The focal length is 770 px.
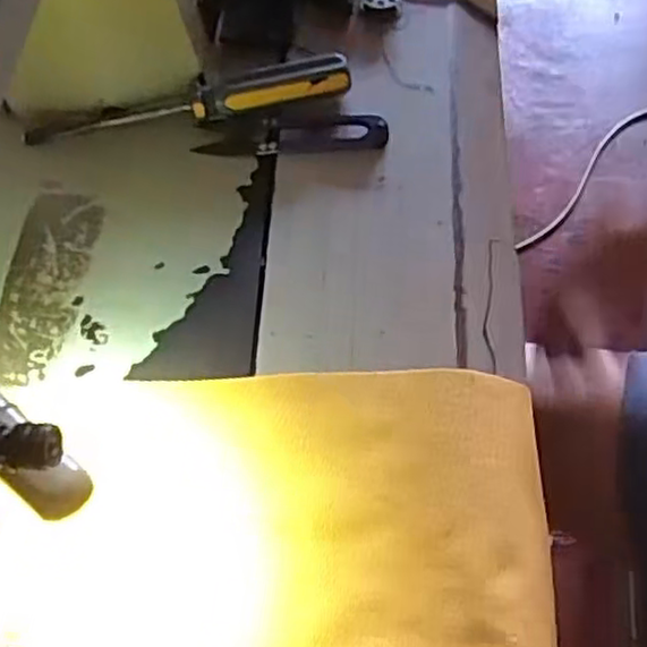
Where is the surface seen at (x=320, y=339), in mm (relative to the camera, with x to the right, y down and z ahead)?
(-1, 7, 359)

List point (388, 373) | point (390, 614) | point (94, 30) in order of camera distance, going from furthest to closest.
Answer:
point (94, 30) → point (388, 373) → point (390, 614)

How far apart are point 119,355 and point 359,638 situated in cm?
16.4

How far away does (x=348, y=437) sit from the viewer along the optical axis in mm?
327

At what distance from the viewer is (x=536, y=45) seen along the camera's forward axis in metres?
1.517

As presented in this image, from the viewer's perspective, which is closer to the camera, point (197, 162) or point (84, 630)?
point (84, 630)

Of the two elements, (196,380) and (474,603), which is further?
(196,380)

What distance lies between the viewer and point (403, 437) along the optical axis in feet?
1.068

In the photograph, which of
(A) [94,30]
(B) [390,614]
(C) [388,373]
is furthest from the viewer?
(A) [94,30]

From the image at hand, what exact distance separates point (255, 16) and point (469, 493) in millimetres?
303

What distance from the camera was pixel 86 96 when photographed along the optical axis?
0.423 meters

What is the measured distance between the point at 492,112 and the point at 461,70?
0.108 ft

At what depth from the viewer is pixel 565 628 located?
71.3cm

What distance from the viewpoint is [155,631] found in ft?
0.978

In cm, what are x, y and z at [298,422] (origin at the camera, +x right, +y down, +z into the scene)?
(-1.0, 4.2, 33.4)

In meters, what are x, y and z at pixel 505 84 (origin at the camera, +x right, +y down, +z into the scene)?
(0.357, -0.468, 1.463)

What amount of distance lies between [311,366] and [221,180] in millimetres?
120

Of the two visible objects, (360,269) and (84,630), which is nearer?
(84,630)

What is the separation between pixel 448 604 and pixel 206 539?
0.099 meters

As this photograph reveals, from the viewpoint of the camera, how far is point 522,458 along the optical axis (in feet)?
1.077

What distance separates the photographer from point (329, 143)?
40.6cm

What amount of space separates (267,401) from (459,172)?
15.7 cm

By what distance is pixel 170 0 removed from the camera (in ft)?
1.249
